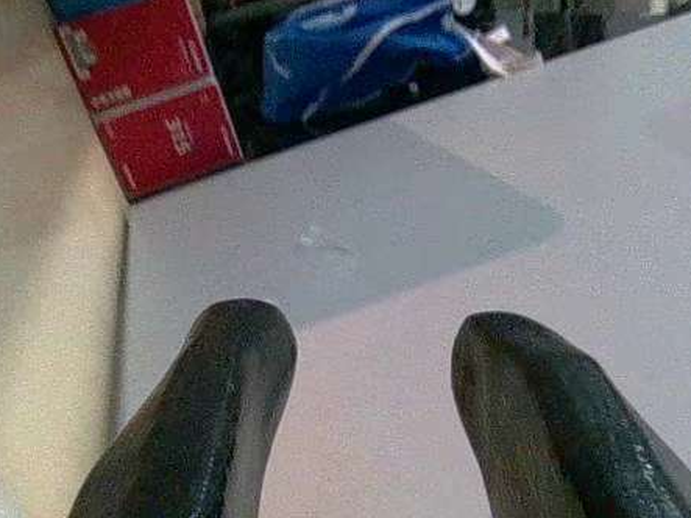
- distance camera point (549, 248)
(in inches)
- 15.8 in
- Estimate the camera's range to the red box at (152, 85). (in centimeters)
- 69.4 cm
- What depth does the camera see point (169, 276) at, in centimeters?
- 51.6 cm
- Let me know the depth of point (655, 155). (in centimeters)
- 47.5 cm
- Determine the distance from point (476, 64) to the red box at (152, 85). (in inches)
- 16.0 in
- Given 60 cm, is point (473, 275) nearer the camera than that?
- yes
